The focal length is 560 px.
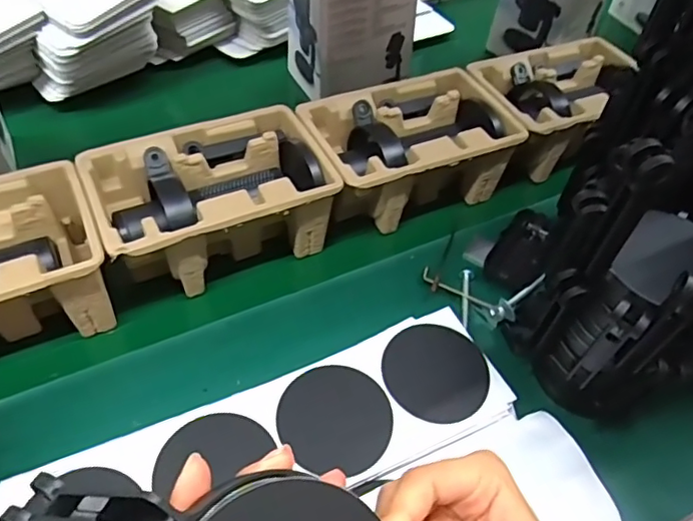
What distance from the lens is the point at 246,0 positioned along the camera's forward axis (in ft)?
2.679

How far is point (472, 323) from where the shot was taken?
1.913ft

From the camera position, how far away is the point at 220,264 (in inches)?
23.85

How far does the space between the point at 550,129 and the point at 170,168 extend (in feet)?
1.351

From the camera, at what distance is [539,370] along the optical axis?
0.527m

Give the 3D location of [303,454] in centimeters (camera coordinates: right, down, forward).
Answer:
(-3.4, 15.3, 44.3)

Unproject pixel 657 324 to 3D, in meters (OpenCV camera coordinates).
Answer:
(0.213, 0.044, 0.384)

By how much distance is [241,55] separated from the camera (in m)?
0.877

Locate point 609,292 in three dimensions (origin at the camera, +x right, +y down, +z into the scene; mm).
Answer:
(192, 23, 409)

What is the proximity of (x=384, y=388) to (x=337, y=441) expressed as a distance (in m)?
0.061

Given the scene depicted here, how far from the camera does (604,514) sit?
1.464 ft

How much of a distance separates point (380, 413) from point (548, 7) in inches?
26.03

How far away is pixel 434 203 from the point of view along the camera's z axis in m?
0.691

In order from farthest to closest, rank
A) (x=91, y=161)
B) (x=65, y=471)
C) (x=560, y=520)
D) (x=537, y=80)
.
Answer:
(x=537, y=80) → (x=91, y=161) → (x=560, y=520) → (x=65, y=471)

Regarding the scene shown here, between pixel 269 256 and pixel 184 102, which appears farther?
pixel 184 102

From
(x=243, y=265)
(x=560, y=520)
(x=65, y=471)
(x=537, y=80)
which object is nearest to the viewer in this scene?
(x=65, y=471)

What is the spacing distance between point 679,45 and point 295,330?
407 millimetres

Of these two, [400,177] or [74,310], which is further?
[400,177]

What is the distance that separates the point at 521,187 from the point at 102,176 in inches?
19.57

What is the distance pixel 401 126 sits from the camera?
65.0 cm

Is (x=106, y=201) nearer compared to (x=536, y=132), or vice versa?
(x=106, y=201)

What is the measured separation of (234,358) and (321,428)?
0.118 m

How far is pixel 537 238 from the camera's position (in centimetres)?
63.8
